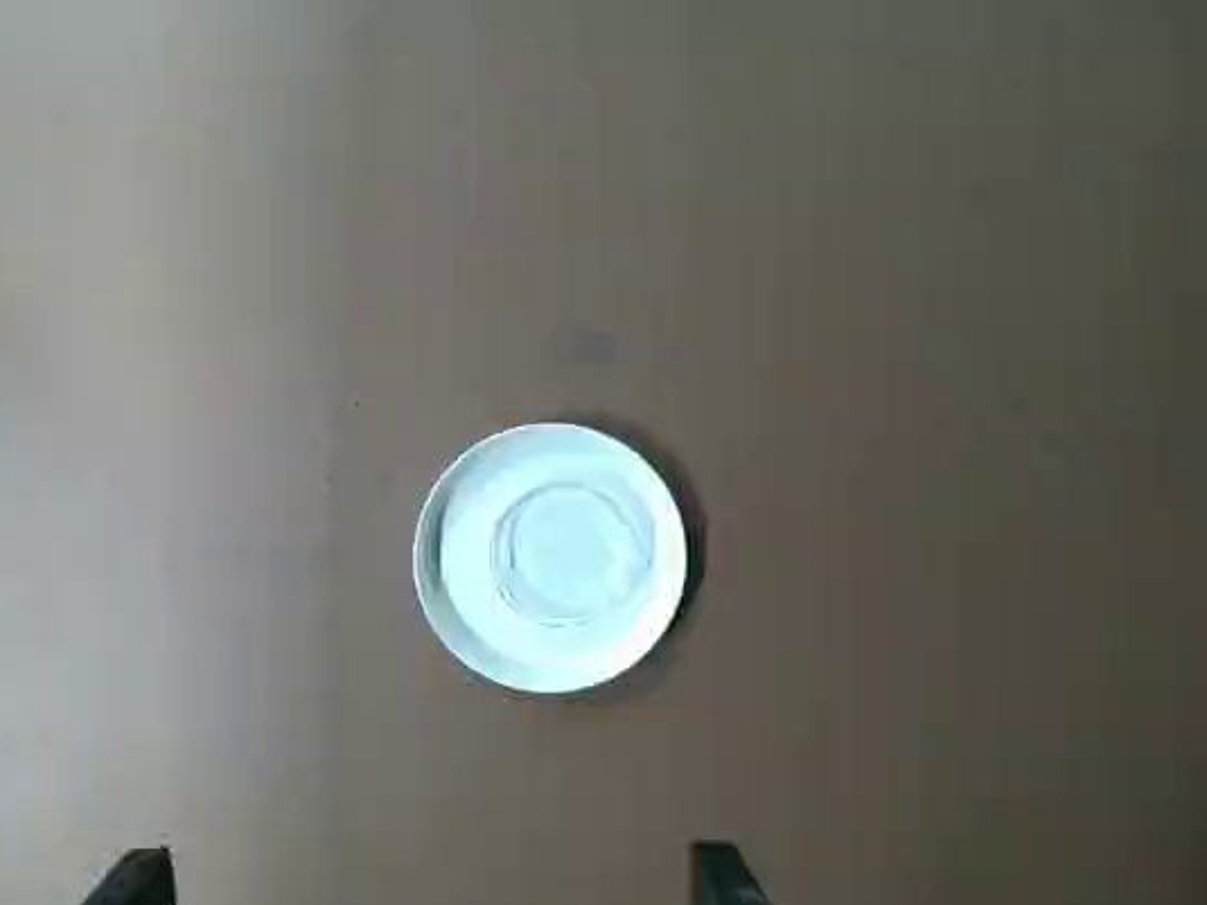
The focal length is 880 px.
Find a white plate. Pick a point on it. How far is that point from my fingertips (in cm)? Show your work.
Where the fingertips would meet: pixel (440, 851), depth ≈ 15.6 cm
White plate: pixel (547, 531), depth ≈ 60.7 cm
Forward = object depth − fingertip depth = 60.7 − 15.6 = 45.1 cm
Right of the fingertips ≈ 4.9 cm
Down from the fingertips ≈ -6.4 cm
Distance = √(forward² + right² + down²) = √(45.1² + 4.9² + (-6.4)²) = 45.8 cm
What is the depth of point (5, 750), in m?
0.646
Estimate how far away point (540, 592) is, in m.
0.612
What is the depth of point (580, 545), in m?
0.607
